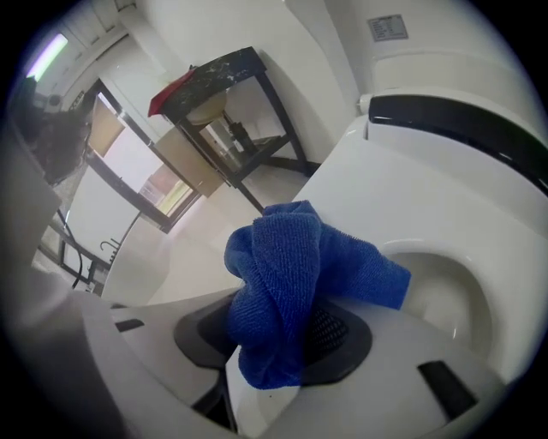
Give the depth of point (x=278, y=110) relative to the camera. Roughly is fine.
Point (x=278, y=110) is at a depth of 59 cm.
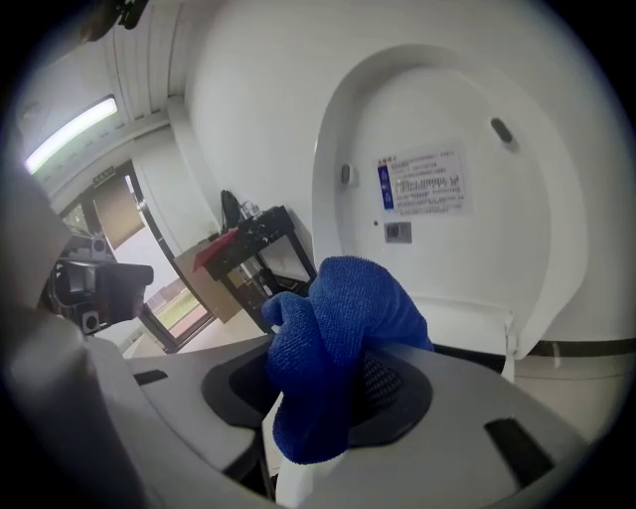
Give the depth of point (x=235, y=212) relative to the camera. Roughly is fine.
Point (x=235, y=212) is at a depth of 109 cm.
